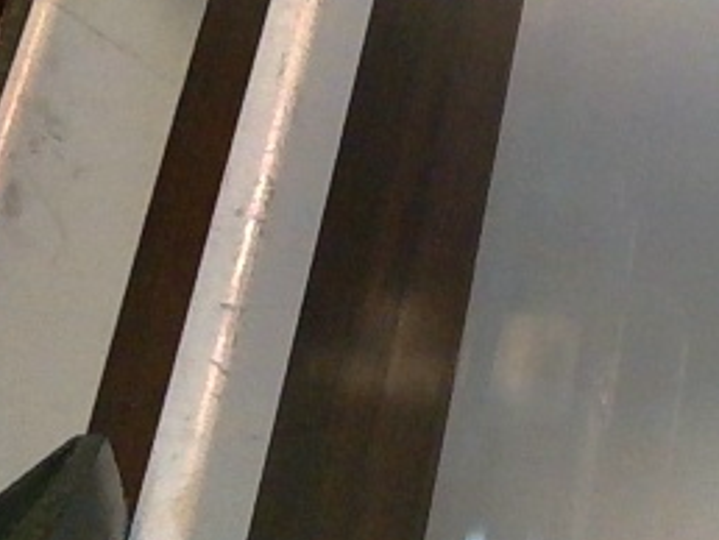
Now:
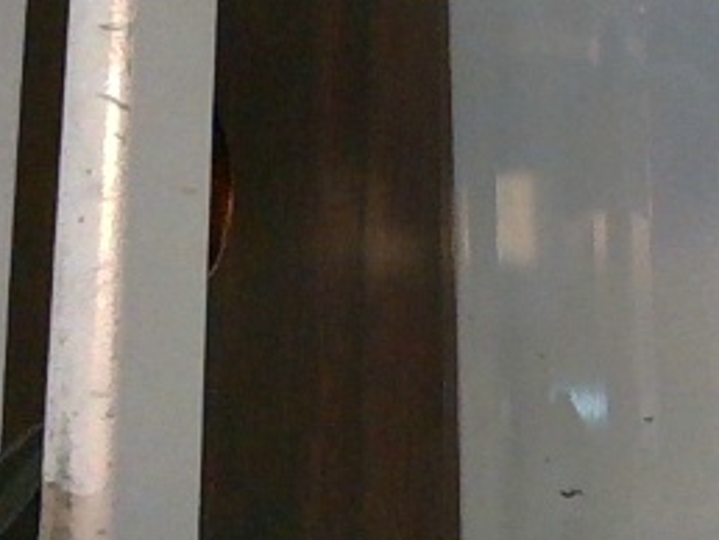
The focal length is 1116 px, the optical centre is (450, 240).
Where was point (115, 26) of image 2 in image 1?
[228, 310]
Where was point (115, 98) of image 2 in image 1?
[216, 367]
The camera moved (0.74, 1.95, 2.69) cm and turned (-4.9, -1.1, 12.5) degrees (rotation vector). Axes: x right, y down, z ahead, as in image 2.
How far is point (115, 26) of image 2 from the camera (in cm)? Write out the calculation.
In image 1: (228, 310)
Lens distortion: small
Without the rotation = (228, 310) rotated by (4.9, 1.1, -12.5) degrees = (261, 259)
Shift in y = 259 − 26 = 233 px
Pixels from centre = 259 − 240 = 19 px
Depth = (focal length × move down − pixels from centre × move ahead) / shift = (1116 × 1.95 − 19 × 2.69) / 233 = (2176.2 − 51.11) / 233 = 2125.09 / 233 = 9.1 cm
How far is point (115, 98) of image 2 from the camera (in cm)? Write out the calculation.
In image 1: (216, 367)
Lens distortion: small
Without the rotation = (216, 367) rotated by (4.9, 1.1, -12.5) degrees = (262, 316)
Shift in y = 316 − 98 = 218 px
Pixels from centre = 316 − 240 = 76 px
Depth = (focal length × move down − pixels from centre × move ahead) / shift = (1116 × 1.95 − 76 × 2.69) / 218 = (2176.2 − 204.44) / 218 = 1971.76 / 218 = 9.0 cm
